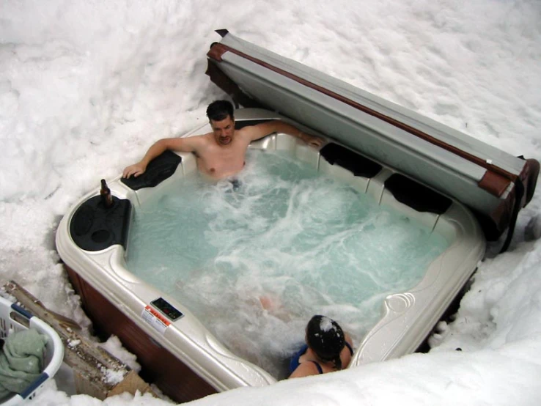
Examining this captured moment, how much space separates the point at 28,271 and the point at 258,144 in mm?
1386

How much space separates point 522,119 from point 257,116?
1.49m

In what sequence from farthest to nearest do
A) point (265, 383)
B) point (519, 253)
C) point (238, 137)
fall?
point (238, 137) → point (519, 253) → point (265, 383)

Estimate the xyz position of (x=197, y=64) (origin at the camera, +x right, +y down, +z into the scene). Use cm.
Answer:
(-45, -86, 301)

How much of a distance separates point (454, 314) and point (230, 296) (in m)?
1.00

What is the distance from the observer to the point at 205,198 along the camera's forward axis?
270 centimetres

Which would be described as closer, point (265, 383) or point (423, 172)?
point (265, 383)

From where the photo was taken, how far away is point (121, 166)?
267cm

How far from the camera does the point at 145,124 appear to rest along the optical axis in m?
2.83

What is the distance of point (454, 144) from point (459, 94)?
973 millimetres

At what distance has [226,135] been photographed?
2.58m

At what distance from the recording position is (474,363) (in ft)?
4.30

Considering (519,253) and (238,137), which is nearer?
(519,253)

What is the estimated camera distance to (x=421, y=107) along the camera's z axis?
9.55 ft

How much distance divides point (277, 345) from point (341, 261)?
1.87 ft

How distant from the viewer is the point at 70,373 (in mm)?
1854

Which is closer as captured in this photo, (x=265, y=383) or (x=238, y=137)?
(x=265, y=383)

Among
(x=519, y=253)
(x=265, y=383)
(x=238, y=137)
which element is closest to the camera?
(x=265, y=383)

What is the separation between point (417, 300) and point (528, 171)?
26.8 inches

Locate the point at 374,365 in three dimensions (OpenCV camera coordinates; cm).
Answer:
(30, 47, 141)

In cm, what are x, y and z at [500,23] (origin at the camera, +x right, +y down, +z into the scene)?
(133, -104, 280)

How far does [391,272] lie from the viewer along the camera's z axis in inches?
92.4

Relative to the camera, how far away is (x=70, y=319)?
2.27 meters
